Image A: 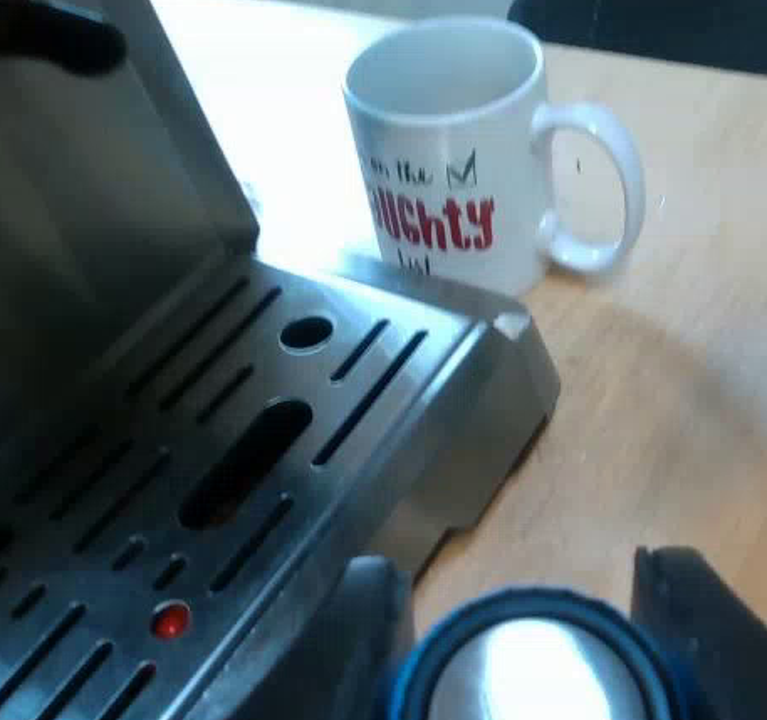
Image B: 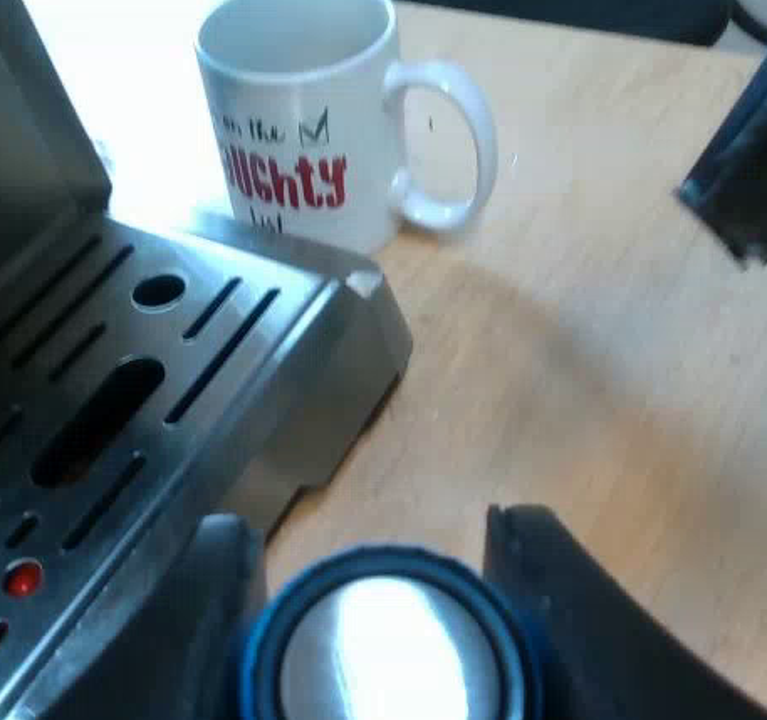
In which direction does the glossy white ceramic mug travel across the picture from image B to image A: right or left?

right

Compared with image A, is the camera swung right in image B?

yes

